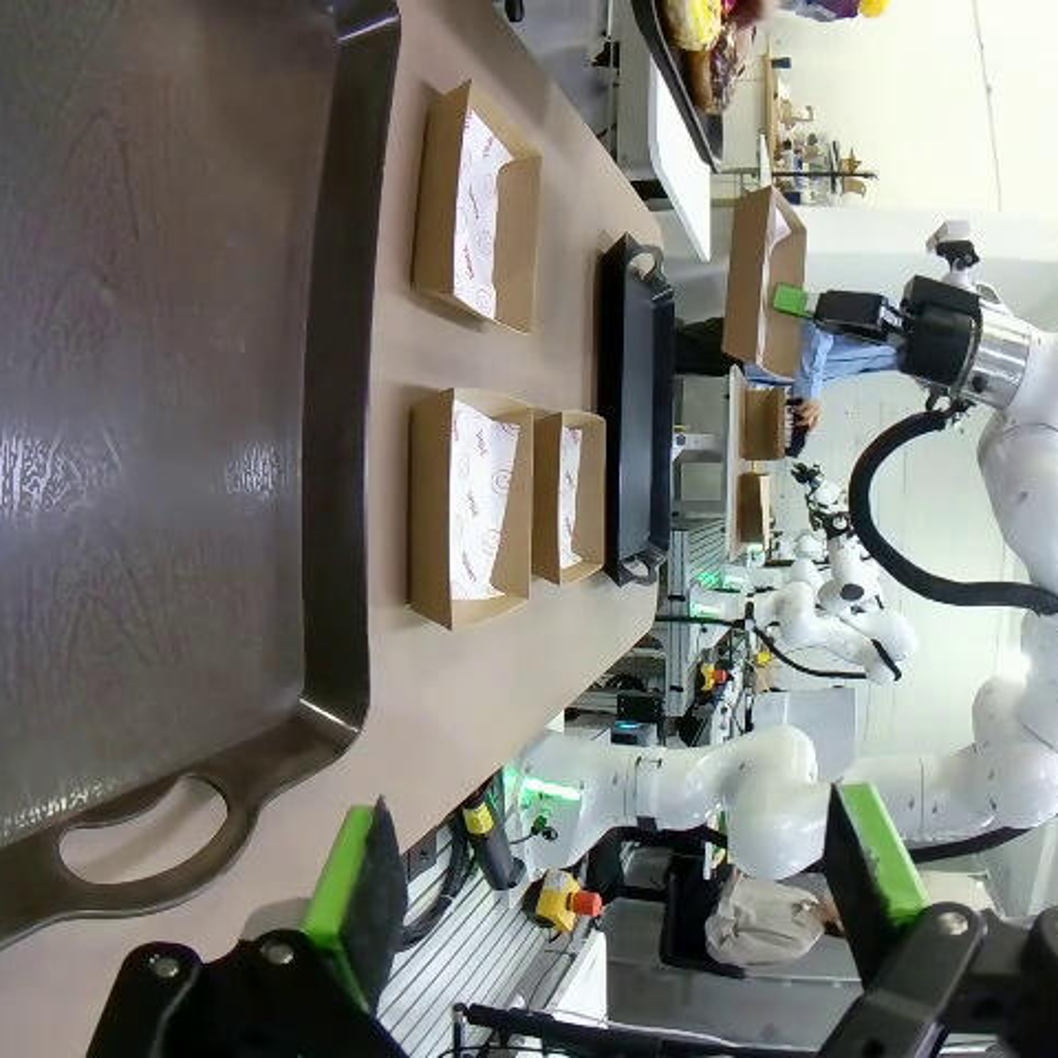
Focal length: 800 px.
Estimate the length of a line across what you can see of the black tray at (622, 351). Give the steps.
Real size ≈ 41.1 cm
Edge pixels: (635, 241), (635, 583)
Apparent size = 583 - 241 = 342 px
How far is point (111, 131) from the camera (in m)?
0.207
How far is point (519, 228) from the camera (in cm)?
54.7
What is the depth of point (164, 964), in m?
0.077
